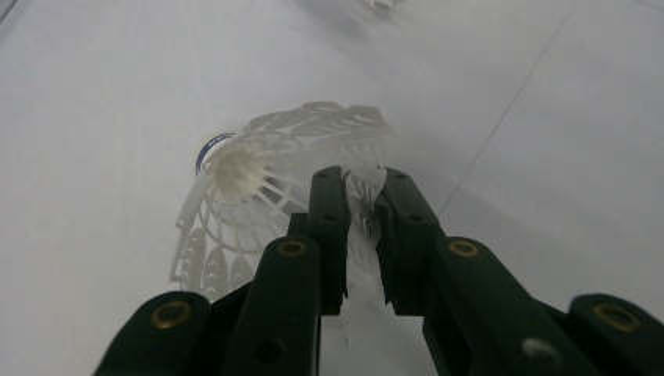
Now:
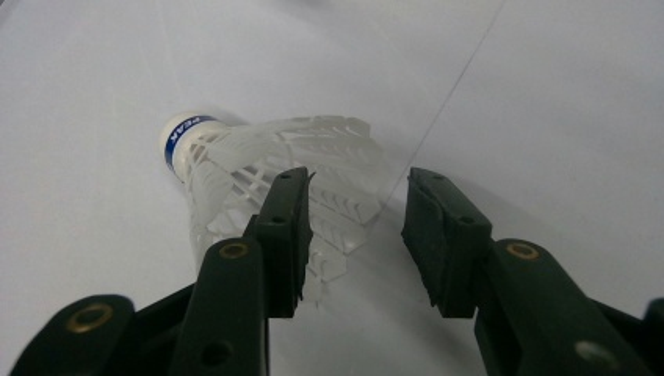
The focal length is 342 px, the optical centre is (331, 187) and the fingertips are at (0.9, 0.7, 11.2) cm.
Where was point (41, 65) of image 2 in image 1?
[60, 71]
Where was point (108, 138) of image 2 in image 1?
[133, 156]
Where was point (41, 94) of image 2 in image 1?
[60, 103]
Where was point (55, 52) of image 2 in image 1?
[75, 59]
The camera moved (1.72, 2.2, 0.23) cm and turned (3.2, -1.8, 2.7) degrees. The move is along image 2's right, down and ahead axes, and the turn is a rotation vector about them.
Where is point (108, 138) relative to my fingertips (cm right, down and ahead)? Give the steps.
In image 1: (133, 156)
Lens distortion: small
Corrected for the turn = (133, 156) rotated by (-3.2, 1.8, -2.7) degrees = (147, 184)
Parallax in y = 184 - 138 = 46 px
Pixels from centre = 184 - 187 = -3 px
Depth = (focal length * move down - pixels from centre * move ahead) / parallax = (342 * 2.2 - (-3) * 0.23) / 46 = (752.4 - (-0.69)) / 46 = 753.09 / 46 = 16.4 cm
Right of the camera = (x - centre x) * depth / focal length = (108 - 331) * 16.4 / 342 = -10.7 cm
Down from the camera = (y - centre y) * depth / focal length = (138 - 187) * 16.4 / 342 = -2.3 cm
Offset = (right, down, depth) - fingertips = (-10.7, -2.3, 16.4) - (0.9, 0.7, 11.2) = (-11.6, -3.0, 5.2) cm
Between the fingers? no
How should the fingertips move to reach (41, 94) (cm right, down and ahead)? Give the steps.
In image 1: (60, 103)
Lens distortion: small
Corrected for the turn = (60, 103) rotated by (-3.2, 1.8, -2.7) degrees = (77, 137)
Parallax in y = 137 - 94 = 43 px
Pixels from centre = 137 - 187 = -50 px
Depth = (focal length * move down - pixels from centre * move ahead) / parallax = (342 * 2.2 - (-50) * 0.23) / 43 = (752.4 - (-11.5)) / 43 = 763.9 / 43 = 17.8 cm
Right of the camera ~ -15.3 cm
Down from the camera ~ -4.9 cm
Offset = (right, down, depth) - fingertips = (-15.3, -4.9, 17.8) - (0.9, 0.7, 11.2) = (-16.2, -5.6, 6.6) cm
Between the fingers? no
